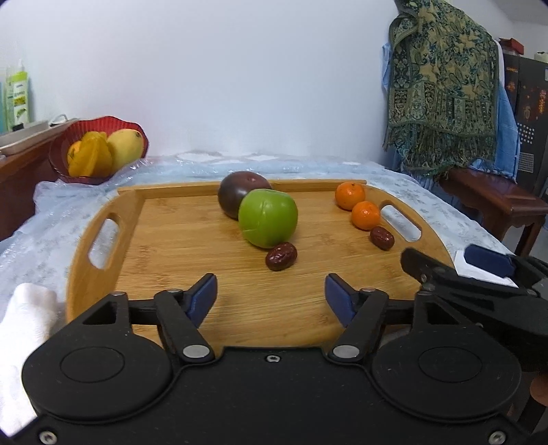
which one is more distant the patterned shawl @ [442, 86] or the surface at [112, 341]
patterned shawl @ [442, 86]
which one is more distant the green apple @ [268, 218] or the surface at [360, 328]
green apple @ [268, 218]
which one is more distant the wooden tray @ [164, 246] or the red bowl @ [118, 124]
red bowl
